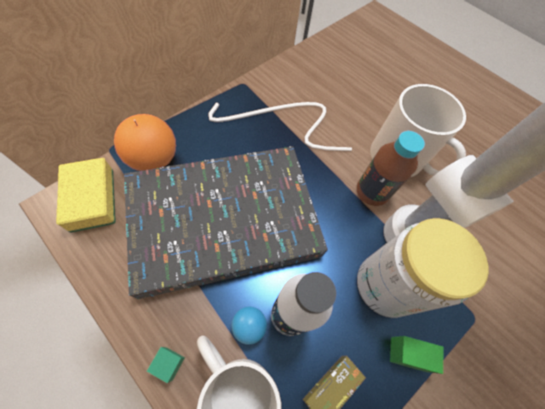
(1) From where this photo was taken, how far away is the ball at (249, 325)? [cm] Use a full sentence.
Solution: Relative to the camera, the ball at (249, 325) sits at a depth of 31.6 centimetres.
(2) Is distance camera to the spot at (536, 58) smaller than 300 centimetres? (yes/no)
Solution: Yes.
(3) how much further is the mug at (235, 383) than the jar at (423, 269) from the cam
[cm] Use a full sentence.
Solution: In this image, the mug at (235, 383) is behind the jar at (423, 269) by roughly 6.4 centimetres.
(4) does the camera sit more than 20 centimetres from the spot at (270, 231)
(yes/no)
Solution: Yes.
(5) Let me know the depth of the spot at (294, 273). [cm] Use a full sentence.
Solution: The distance between the lens and the spot at (294, 273) is 38.4 centimetres.
